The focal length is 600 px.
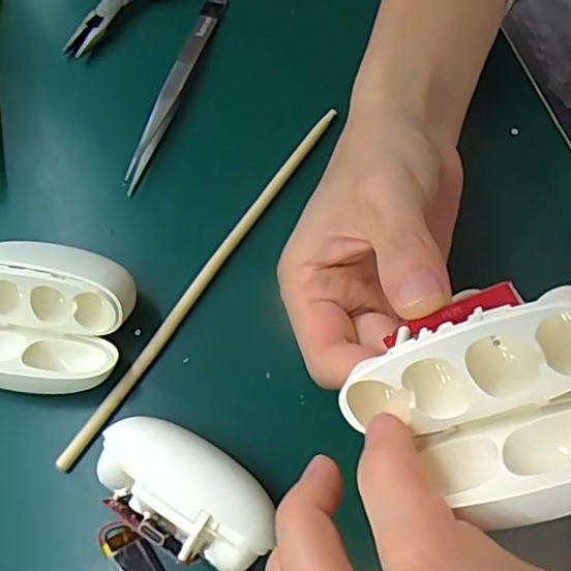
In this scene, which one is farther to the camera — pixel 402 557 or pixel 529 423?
pixel 529 423

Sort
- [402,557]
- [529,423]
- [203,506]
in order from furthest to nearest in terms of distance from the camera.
1. [203,506]
2. [529,423]
3. [402,557]

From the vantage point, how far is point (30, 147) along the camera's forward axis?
0.28 meters

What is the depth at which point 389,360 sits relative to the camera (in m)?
0.14

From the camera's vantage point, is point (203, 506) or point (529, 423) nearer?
point (529, 423)

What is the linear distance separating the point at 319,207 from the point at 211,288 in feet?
0.22

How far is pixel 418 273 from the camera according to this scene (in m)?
0.16

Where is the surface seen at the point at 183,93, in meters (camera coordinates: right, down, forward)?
(-0.049, -0.093, 0.286)

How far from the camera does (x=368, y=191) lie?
18.4cm

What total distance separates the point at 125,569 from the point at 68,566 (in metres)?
0.03

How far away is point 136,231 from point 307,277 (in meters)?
0.10

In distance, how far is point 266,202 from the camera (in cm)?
26.1

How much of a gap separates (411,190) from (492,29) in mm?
134

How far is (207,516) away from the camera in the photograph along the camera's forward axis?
0.619 feet

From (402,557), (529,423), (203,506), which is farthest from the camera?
(203,506)

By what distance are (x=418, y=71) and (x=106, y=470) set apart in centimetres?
18.7

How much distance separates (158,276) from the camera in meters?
0.25

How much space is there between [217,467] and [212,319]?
0.06 metres

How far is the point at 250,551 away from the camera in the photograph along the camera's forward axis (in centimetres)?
18.9

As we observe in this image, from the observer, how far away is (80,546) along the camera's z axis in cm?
21.1

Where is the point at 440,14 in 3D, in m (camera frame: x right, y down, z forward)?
(0.066, -0.115, 0.252)

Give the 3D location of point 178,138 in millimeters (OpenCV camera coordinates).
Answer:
(-51, -71, 285)
